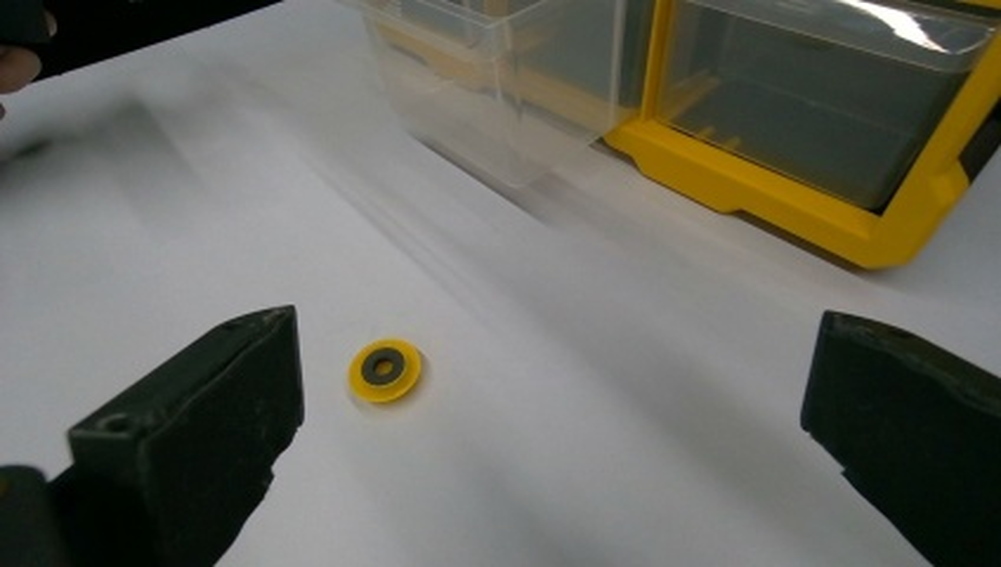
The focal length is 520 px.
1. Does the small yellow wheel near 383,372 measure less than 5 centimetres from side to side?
Yes
